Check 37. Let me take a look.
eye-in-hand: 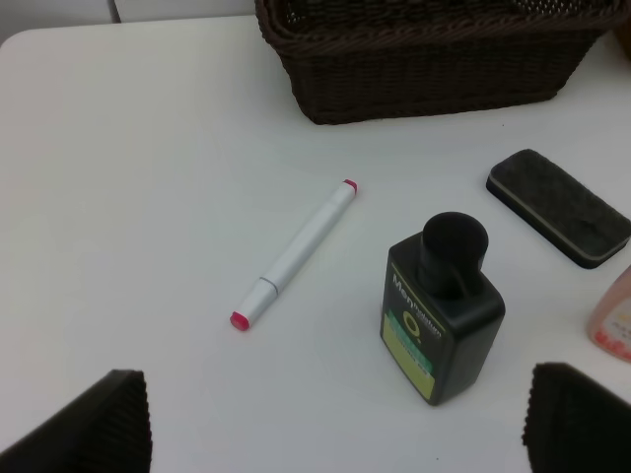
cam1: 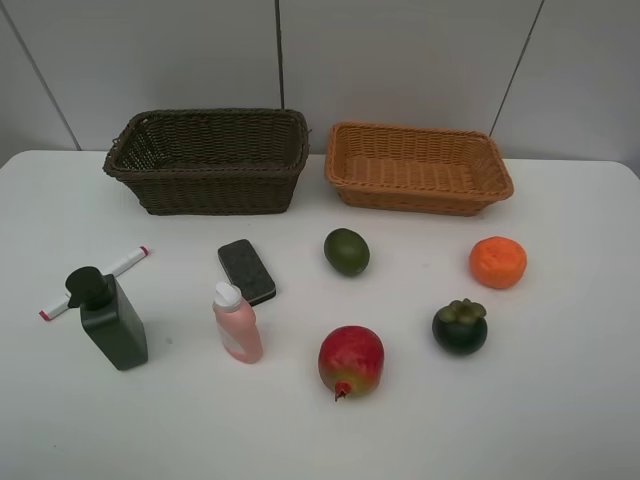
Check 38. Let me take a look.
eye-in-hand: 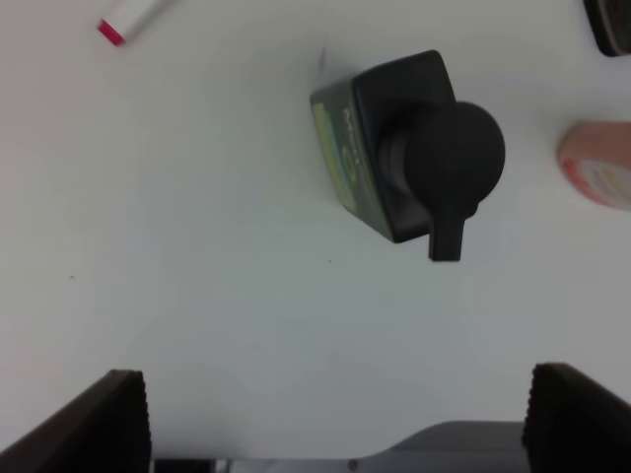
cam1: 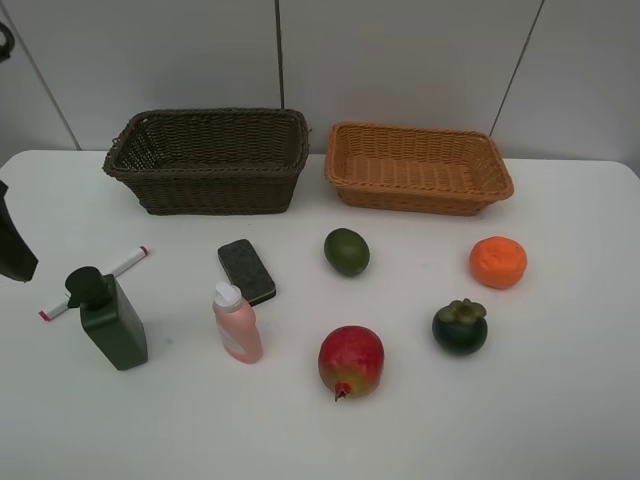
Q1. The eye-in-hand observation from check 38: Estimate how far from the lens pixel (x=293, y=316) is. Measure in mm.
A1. It's about 334 mm away.

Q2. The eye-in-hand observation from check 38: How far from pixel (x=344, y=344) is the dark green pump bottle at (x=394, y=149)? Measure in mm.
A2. Just about 170 mm.

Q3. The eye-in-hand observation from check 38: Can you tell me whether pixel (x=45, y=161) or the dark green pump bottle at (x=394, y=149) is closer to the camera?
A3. The dark green pump bottle at (x=394, y=149) is the nearer one.

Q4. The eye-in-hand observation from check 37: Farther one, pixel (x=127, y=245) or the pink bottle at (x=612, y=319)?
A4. Pixel (x=127, y=245) is the farther one.

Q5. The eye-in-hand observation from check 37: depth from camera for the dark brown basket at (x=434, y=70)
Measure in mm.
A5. I'd estimate 486 mm.

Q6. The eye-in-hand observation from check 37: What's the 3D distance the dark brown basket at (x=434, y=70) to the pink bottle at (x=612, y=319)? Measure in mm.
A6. Roughly 232 mm.

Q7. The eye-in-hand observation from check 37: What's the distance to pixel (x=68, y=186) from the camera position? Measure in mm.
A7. Close to 496 mm.

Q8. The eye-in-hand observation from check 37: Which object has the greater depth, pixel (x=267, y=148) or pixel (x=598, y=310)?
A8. Pixel (x=267, y=148).

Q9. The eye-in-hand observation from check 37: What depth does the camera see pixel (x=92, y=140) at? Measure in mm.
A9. Looks like 525 mm.

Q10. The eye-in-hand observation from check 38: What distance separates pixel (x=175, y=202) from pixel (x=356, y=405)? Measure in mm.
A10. Just about 157 mm.

